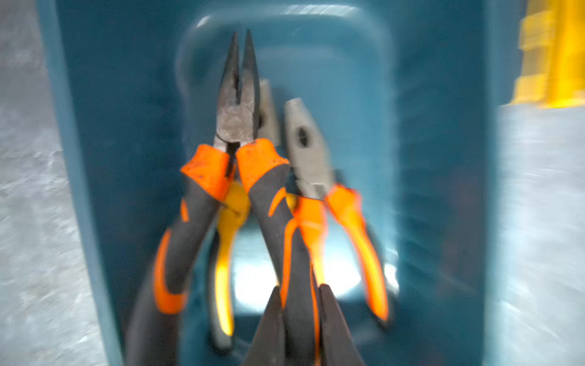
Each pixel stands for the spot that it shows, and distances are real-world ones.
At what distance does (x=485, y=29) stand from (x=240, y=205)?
13.7 cm

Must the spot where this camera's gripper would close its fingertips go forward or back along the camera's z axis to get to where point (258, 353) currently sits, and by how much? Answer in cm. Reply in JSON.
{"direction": "back", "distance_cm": 3.5}

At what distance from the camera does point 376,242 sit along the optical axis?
0.151 m

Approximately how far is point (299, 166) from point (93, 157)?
0.091 metres

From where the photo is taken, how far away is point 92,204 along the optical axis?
0.074 m

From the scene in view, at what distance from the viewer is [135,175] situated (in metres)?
0.096

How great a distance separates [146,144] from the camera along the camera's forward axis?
0.338 feet

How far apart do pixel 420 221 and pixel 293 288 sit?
102 mm

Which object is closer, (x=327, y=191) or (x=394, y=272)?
(x=327, y=191)

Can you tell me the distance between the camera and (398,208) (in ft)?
0.479

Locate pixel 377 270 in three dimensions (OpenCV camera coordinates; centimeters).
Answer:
(5.4, 5.5, 13.4)

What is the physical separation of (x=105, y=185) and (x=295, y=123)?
0.092 metres

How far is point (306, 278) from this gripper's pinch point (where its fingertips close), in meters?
0.035

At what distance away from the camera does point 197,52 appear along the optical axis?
0.415 feet

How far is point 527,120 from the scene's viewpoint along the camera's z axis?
6.25 inches

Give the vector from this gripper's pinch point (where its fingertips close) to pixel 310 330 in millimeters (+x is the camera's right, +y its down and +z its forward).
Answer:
(4, -8, -33)

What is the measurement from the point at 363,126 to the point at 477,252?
9.1 centimetres

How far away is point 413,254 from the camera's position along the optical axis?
0.447 feet

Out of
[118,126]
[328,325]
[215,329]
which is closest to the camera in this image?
[328,325]

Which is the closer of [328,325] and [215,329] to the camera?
[328,325]

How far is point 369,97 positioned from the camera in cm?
14.3

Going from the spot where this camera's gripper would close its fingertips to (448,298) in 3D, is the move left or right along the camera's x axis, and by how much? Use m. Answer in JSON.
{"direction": "right", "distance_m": 0.083}

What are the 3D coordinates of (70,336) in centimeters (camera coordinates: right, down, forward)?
(-15.1, 9.8, 13.8)

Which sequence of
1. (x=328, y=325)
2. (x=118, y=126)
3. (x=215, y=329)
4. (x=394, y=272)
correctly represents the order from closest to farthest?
(x=328, y=325) → (x=118, y=126) → (x=215, y=329) → (x=394, y=272)

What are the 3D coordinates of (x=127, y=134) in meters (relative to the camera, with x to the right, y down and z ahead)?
(-0.075, -0.019, 0.091)

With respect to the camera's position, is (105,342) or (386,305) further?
(386,305)

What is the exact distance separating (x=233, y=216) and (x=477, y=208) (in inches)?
4.90
